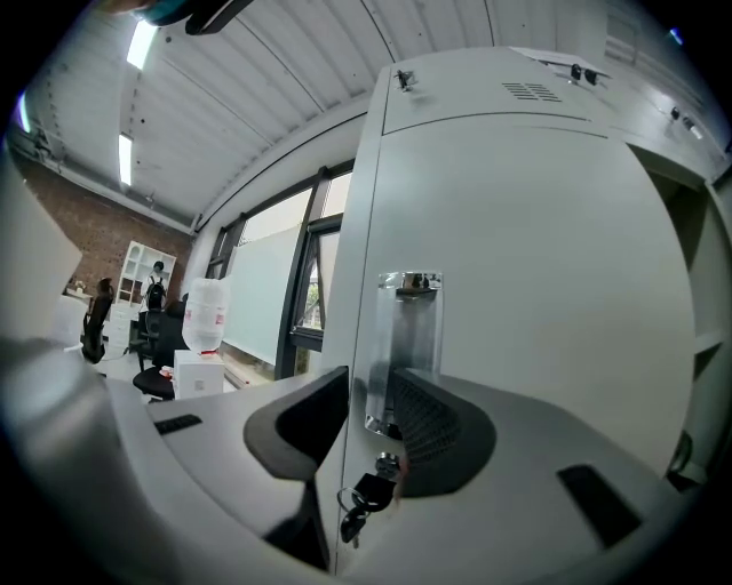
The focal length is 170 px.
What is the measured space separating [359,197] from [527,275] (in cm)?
14.9

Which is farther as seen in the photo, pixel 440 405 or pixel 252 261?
pixel 252 261

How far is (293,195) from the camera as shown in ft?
5.835

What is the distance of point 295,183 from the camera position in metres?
1.720

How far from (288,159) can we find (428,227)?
1965mm

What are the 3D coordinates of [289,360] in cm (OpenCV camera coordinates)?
(-56.6, 53.4, 111.4)

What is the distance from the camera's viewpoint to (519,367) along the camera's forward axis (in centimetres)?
7.2

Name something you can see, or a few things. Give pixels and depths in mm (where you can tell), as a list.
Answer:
- chrome handle (404, 343): 104 mm
- key ring (373, 486)
- tall grey locker door (538, 264)

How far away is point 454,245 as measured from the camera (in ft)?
0.346

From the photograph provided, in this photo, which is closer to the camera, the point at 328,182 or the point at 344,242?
the point at 344,242

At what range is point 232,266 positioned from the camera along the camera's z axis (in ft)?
6.839

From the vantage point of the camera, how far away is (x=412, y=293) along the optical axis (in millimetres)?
110

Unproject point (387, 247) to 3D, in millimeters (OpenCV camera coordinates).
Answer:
(13, -29, 127)

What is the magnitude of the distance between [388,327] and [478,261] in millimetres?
71

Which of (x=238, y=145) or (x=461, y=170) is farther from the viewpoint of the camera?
(x=238, y=145)

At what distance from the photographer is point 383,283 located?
0.394 ft

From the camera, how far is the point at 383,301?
11.7 centimetres

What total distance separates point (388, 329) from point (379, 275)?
0.039 metres
